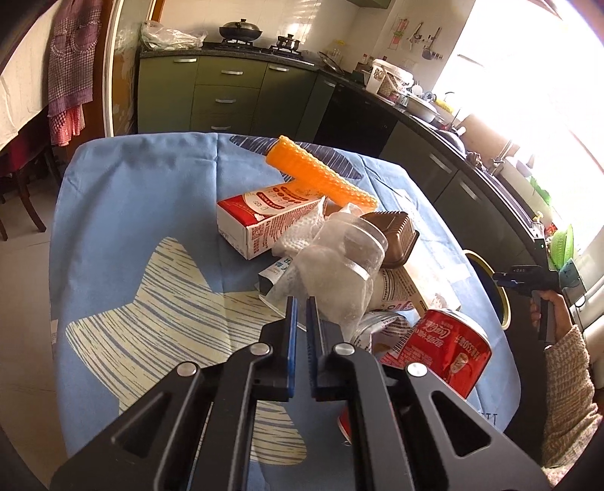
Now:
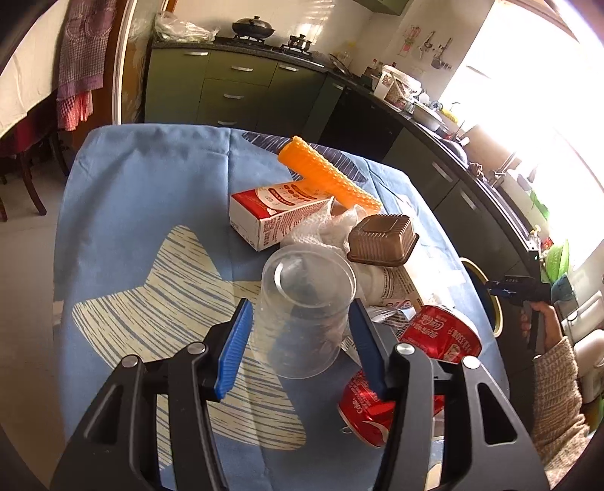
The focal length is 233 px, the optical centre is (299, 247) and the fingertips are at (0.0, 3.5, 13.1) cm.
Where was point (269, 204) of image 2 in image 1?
[257, 210]
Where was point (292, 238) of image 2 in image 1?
[282, 243]
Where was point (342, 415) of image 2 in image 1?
[341, 428]
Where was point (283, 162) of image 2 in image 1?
[272, 164]
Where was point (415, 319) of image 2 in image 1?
[419, 325]
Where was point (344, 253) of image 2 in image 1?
[340, 256]
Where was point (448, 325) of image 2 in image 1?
[454, 332]
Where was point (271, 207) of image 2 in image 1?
[259, 213]
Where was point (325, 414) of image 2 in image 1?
[326, 428]
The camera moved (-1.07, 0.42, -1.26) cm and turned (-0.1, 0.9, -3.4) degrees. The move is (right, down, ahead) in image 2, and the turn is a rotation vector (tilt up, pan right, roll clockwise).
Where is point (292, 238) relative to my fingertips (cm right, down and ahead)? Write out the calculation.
Same point in image 1: (282, 243)
Lens distortion: small
Corrected for the turn = (282, 243) rotated by (0.1, -0.9, 3.4) degrees = (279, 241)
Shift in x = 279 − 292 = -13 px
Pixels from centre = 279 − 299 = -20 px
Depth = (focal length × move right − pixels from centre × move ahead) ÷ shift = (233 × (-1.07) − (-20) × (-1.26)) ÷ (-13) = (-249.31 − 25.2) ÷ (-13) = -274.51 ÷ (-13) = 21.1 cm
Right of the camera = (x − centre x) × depth ÷ focal length = (292 − 299) × 21.1 ÷ 233 = -0.6 cm
Down from the camera = (y − centre y) × depth ÷ focal length = (238 − 247) × 21.1 ÷ 233 = -0.8 cm
Offset = (right, down, depth) − fingertips = (-0.6, -0.8, 21.1) − (0.0, 3.5, 13.1) = (-0.6, -4.3, 8.0) cm
Is that point where the fingertips would close? no
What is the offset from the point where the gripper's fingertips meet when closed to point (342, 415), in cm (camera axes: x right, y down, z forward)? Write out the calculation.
Same point in image 1: (341, 428)
Lens distortion: too large to triangulate
Depth ≈ 13.0 cm
Right of the camera ≈ 3.0 cm
Down from the camera ≈ 11.8 cm
Offset = (right, down, depth) − fingertips = (3.0, 11.8, 13.0) − (0.0, 3.5, 13.1) = (3.0, 8.3, -0.1) cm
Is that point where the fingertips would close? no
